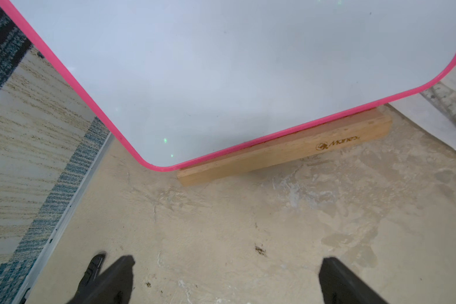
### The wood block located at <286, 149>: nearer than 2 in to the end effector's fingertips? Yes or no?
No

